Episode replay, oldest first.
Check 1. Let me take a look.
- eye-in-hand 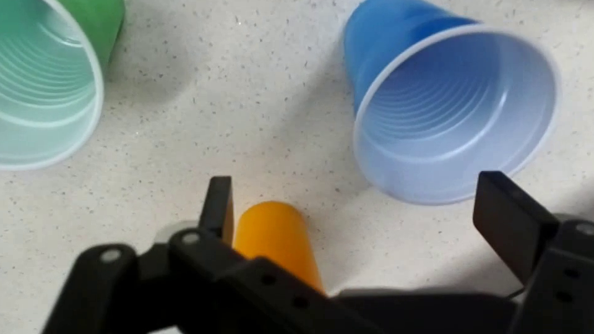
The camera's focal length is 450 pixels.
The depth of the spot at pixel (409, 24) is 21.4 centimetres.
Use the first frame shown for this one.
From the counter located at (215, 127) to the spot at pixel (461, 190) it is 17.6 centimetres.
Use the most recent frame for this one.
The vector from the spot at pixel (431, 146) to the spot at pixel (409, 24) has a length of 7.5 centimetres.
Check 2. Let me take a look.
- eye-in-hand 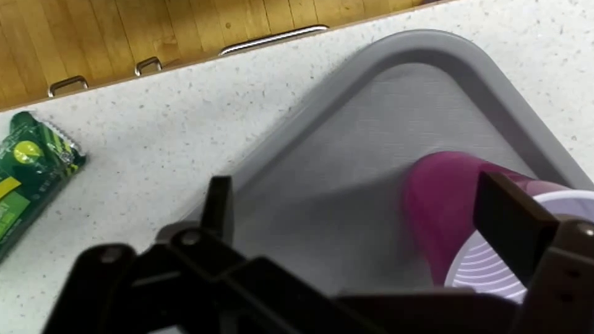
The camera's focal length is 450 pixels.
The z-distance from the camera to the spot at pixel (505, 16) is 27.6 centimetres.
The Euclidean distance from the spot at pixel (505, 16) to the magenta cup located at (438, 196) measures 12.2 centimetres.
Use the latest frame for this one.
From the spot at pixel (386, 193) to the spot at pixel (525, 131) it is 9.2 centimetres.
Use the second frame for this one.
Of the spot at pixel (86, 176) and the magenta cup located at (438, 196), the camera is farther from the spot at pixel (86, 176).
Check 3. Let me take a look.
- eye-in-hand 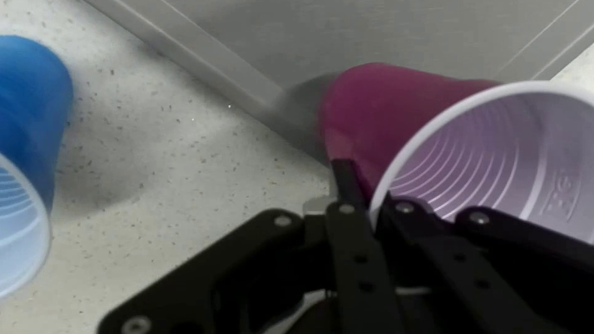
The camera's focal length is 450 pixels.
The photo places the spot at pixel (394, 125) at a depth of 14.5 centimetres.
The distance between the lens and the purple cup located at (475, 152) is 20.3 centimetres.
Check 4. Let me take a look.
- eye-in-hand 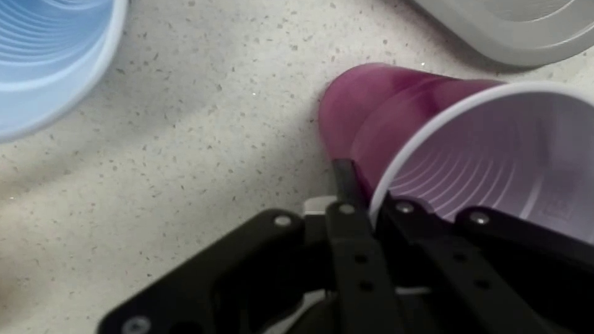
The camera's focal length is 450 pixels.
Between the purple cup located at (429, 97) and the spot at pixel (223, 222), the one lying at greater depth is the spot at pixel (223, 222).
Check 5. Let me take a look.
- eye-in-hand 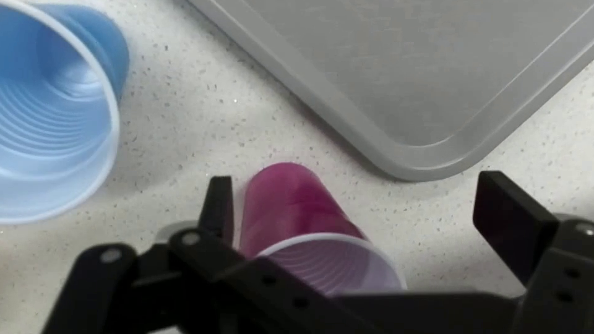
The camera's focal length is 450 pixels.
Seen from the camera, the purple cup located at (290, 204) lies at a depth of 24.4 centimetres.
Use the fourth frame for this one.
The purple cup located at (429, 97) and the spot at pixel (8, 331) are 30.0 centimetres apart.
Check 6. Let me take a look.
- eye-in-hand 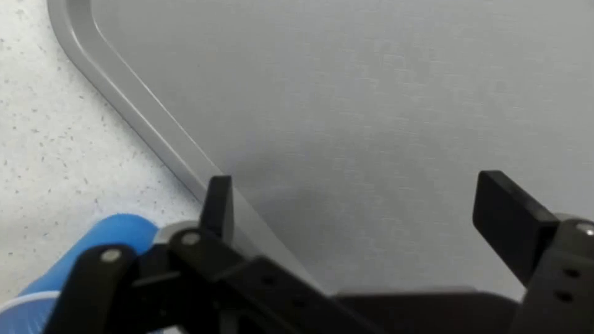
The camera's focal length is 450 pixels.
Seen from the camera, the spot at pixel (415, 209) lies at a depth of 33.2 centimetres.
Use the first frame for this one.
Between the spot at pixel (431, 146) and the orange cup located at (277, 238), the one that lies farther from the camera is the orange cup located at (277, 238).
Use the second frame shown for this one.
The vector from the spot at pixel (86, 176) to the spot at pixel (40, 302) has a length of 10.6 centimetres.
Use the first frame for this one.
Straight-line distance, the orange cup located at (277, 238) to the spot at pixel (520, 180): 20.7 centimetres.
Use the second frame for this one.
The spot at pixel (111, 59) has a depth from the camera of 109.2 centimetres.
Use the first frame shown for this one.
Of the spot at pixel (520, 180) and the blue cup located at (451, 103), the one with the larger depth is the spot at pixel (520, 180).
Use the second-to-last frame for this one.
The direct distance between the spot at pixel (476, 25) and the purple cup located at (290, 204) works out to 17.0 centimetres.
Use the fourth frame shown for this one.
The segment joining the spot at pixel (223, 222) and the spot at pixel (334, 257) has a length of 18.4 centimetres.
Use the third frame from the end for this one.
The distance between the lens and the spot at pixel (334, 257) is 10.0 centimetres.
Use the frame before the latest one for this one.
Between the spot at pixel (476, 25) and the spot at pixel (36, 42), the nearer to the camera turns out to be the spot at pixel (36, 42).
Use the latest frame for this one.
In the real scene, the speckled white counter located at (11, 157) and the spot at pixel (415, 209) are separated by 28.0 centimetres, point to point.
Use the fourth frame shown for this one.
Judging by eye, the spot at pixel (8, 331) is 28.8 centimetres from the camera.
